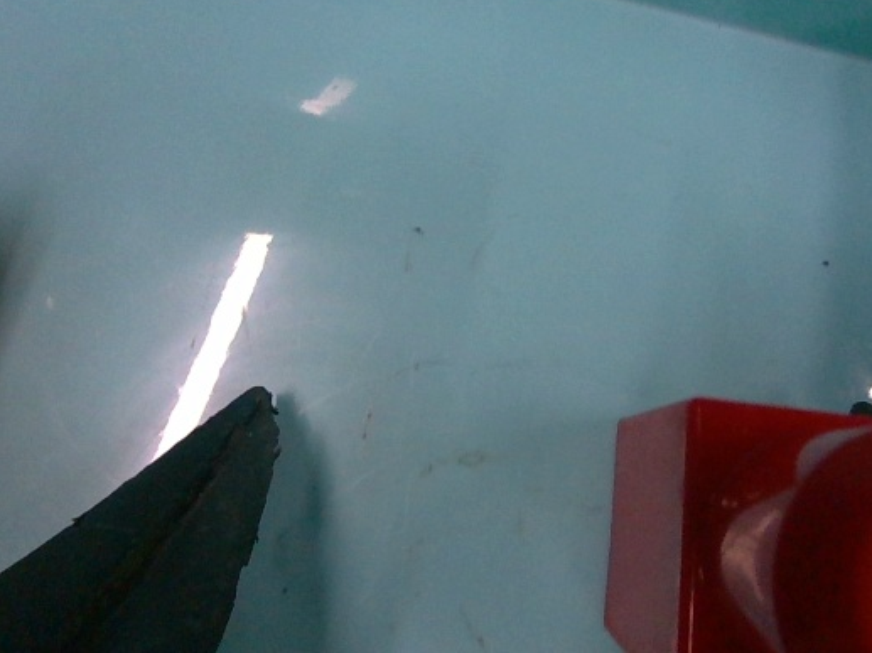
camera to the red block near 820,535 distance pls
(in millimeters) 58
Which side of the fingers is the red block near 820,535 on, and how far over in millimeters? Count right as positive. +20
